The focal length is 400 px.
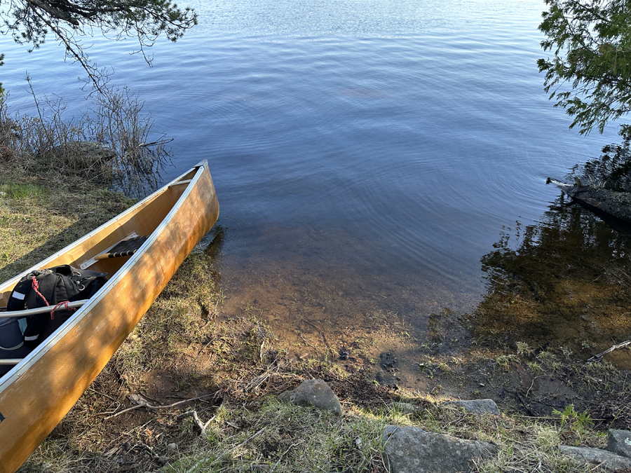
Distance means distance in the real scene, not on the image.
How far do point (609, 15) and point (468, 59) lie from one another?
1055 centimetres

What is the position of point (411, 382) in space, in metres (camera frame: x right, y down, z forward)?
(1.00, 1.53, 4.15)

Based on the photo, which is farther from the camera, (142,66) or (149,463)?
(142,66)

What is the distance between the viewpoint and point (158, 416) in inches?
138

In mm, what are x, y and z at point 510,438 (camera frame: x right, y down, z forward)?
(1352, 1403, 2752)

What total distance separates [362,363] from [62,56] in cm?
2184

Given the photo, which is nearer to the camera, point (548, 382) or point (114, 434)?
point (114, 434)

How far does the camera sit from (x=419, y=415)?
3.32 m

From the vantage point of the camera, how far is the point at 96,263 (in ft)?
16.6

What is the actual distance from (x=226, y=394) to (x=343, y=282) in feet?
8.43

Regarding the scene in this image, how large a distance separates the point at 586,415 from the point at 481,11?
95.5ft

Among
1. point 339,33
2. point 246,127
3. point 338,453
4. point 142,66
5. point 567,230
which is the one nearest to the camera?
point 338,453

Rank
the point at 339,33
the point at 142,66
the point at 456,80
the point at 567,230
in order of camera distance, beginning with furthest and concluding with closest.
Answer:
the point at 339,33
the point at 142,66
the point at 456,80
the point at 567,230

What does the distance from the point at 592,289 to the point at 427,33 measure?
19425 mm

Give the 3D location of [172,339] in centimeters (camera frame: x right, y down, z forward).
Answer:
(-163, 118, 452)

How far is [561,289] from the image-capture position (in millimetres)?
5496

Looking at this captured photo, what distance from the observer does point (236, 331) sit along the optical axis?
4742 millimetres

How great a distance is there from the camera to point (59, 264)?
180 inches

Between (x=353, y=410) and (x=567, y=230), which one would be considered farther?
(x=567, y=230)

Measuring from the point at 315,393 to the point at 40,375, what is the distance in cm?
219

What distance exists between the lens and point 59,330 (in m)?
3.27

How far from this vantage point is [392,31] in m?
21.4

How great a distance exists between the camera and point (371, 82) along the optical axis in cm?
1447
